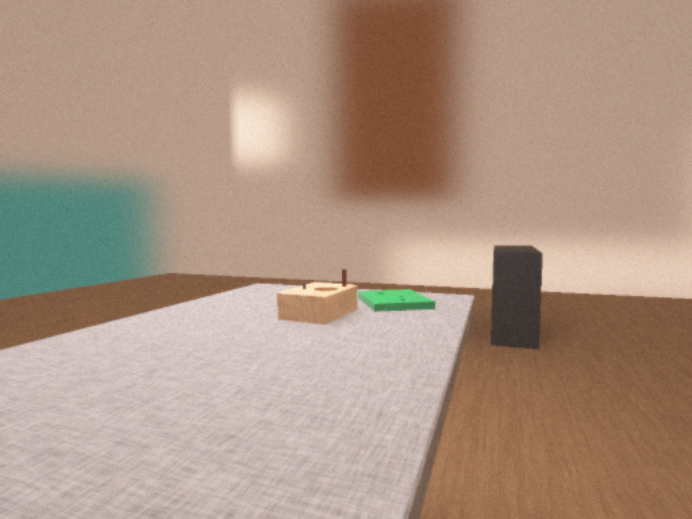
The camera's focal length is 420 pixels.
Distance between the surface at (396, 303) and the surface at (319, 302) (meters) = 0.157
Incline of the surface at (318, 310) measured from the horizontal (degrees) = 90
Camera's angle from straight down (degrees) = 85
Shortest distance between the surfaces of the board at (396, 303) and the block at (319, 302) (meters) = 0.023
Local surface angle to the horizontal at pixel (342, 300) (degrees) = 90
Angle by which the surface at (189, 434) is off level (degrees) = 0
